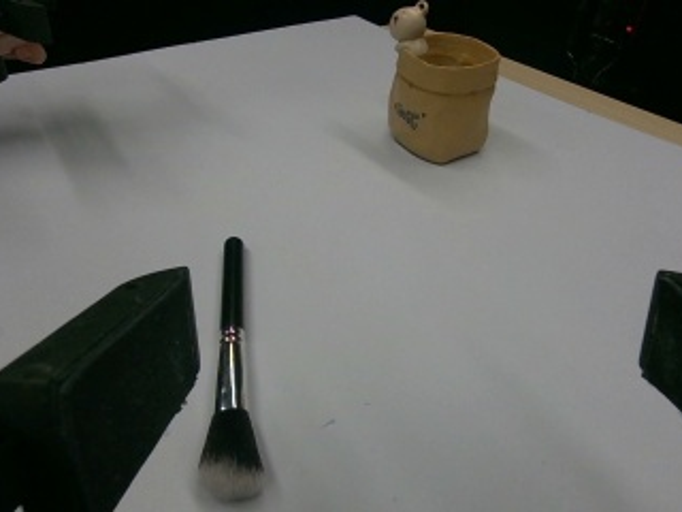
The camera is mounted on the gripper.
**Camera-to-surface at (371,218) range (mm)?**
Looks like 309 mm.

**is the surface at (320,161) behind the brush seen at (229,368) depth-wise
(Y/N)**
Y.

**Camera distance of the surface at (86,269) (mm)?**
It's about 281 mm away.

**depth from camera for the surface at (467,333)
[mm]**
It's roughly 233 mm from the lens.

**Quick one: depth of the surface at (250,56) (mm)?**
Somewhere near 549 mm.

**Say the depth of the surface at (544,346). [mm]**
Somewhere near 224 mm.

